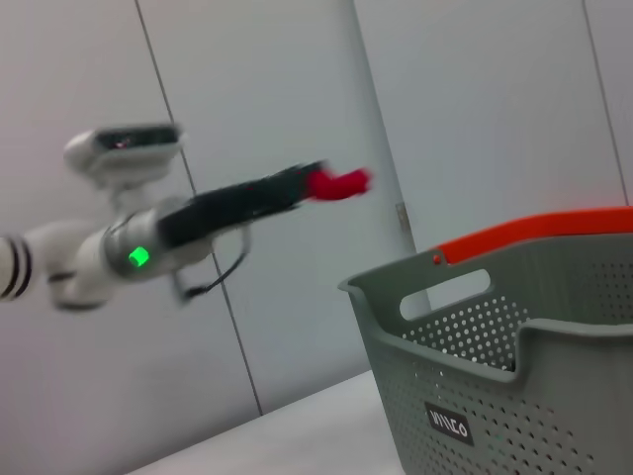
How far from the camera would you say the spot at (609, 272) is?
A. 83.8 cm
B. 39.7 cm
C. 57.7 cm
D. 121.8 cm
C

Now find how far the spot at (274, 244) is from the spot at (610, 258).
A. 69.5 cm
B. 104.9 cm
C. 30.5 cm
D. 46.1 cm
D

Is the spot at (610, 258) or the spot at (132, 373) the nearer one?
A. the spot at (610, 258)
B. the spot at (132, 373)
A

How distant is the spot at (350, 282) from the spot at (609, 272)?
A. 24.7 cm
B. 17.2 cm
A

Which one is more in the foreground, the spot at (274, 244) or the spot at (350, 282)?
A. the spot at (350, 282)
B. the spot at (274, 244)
A

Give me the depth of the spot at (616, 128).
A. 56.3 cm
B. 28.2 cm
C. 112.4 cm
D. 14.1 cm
A

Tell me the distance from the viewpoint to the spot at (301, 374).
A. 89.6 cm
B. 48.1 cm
A

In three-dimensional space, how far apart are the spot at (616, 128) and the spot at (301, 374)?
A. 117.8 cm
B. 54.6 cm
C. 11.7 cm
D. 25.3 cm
B

